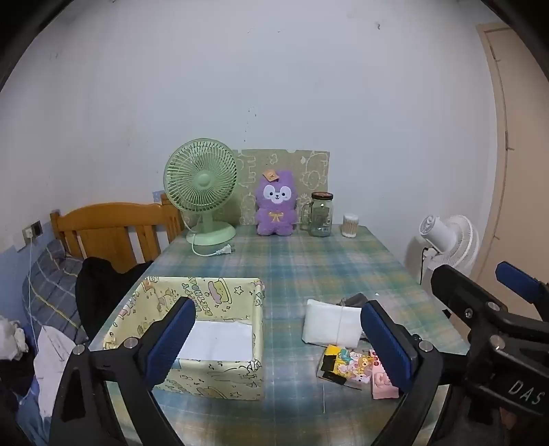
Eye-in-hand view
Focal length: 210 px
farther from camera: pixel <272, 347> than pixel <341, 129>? no
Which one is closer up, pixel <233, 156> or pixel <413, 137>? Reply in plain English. Pixel <233, 156>, it seems.
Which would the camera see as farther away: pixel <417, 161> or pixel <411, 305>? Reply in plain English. Pixel <417, 161> is deeper.
